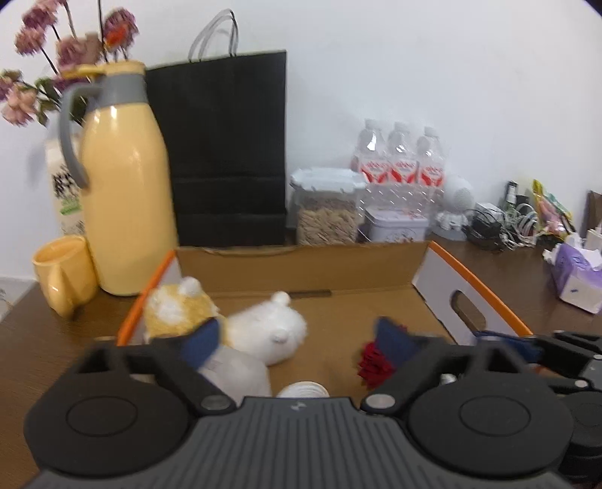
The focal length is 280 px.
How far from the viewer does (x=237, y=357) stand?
155mm

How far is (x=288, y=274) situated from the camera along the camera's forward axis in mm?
342

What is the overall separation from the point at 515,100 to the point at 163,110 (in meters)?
0.79

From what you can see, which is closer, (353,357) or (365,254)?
(353,357)

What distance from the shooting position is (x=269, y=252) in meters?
0.33

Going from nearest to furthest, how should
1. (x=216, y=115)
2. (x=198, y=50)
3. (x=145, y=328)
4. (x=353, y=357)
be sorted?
(x=145, y=328) < (x=353, y=357) < (x=216, y=115) < (x=198, y=50)

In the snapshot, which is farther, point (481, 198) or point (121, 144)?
point (481, 198)

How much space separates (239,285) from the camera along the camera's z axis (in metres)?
0.34

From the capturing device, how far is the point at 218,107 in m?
0.38

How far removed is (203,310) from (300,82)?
466mm

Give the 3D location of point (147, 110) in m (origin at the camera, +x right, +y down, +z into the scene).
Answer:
(-0.201, -0.187, 0.298)

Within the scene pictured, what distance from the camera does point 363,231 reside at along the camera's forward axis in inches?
19.67

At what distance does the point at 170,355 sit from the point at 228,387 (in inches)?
2.80

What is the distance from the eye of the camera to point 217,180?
16.88 inches

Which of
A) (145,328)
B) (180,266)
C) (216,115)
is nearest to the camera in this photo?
(145,328)

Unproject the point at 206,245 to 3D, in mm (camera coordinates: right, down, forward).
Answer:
(-162, -10, 471)

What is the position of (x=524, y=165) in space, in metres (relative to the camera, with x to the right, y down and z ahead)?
(0.604, -0.231, 0.548)

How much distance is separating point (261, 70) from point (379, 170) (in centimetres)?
27.8

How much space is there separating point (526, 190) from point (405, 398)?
0.81m

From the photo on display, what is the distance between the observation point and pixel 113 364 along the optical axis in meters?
0.07

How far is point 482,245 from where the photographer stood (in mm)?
519

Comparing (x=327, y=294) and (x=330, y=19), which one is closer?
(x=327, y=294)

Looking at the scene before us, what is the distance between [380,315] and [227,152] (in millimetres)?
324
